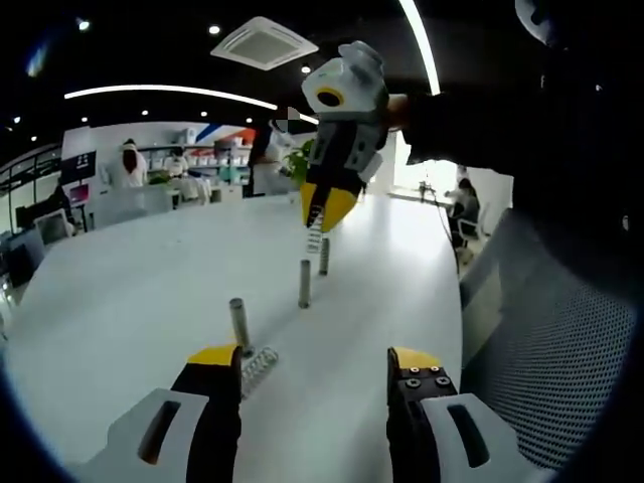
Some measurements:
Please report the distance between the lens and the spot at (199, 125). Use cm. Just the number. 381.0
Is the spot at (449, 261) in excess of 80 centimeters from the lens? no
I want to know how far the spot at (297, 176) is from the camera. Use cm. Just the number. 96.2
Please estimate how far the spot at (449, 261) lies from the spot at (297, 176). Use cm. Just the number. 76.4
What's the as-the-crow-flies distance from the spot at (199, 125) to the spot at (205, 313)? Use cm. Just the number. 539.9
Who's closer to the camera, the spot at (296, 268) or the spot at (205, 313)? spot at (205, 313)
